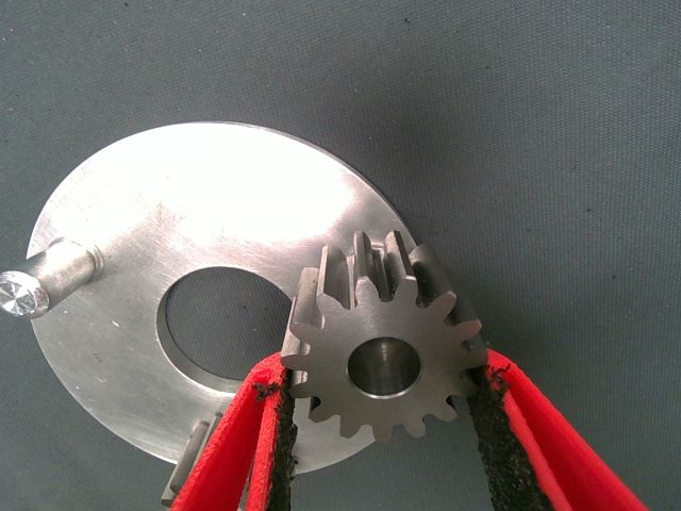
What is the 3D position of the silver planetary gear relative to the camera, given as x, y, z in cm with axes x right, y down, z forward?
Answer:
(0.9, 1.9, 9.0)
